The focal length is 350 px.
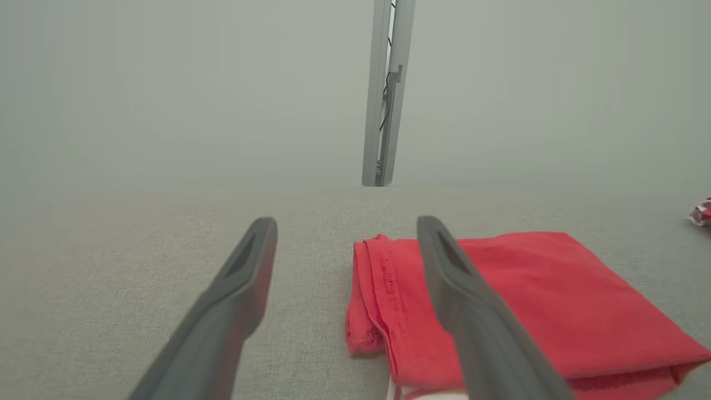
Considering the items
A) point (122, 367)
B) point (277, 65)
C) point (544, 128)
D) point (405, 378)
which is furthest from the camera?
point (544, 128)

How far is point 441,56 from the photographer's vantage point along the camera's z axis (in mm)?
694

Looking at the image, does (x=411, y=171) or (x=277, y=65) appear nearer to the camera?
(x=277, y=65)

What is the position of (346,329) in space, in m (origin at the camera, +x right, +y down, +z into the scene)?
(-0.006, 0.090, 0.254)

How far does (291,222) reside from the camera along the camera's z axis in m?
0.39

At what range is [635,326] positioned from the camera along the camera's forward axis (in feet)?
0.76

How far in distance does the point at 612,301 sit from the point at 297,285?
0.761ft

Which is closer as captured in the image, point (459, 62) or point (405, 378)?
point (405, 378)

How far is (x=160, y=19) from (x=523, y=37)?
0.68 meters

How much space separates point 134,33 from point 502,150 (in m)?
0.77

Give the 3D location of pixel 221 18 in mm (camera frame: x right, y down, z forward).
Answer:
(-237, -319, 599)

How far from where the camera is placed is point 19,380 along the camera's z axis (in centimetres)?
21.6

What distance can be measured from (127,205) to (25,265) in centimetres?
12.4

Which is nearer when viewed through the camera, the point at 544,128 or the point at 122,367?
the point at 122,367

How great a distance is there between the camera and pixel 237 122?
698mm

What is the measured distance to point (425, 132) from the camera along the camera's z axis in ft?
2.52

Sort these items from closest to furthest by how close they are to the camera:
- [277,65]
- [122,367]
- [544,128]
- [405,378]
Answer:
[405,378] → [122,367] → [277,65] → [544,128]

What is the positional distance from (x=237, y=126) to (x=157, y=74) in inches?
6.62

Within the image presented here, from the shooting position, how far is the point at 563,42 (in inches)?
27.06

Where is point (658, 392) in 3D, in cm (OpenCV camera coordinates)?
(19.3, 12.3, 22.8)

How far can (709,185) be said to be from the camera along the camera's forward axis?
0.86 meters

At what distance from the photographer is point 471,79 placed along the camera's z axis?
0.72 m

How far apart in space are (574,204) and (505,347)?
49.0 centimetres
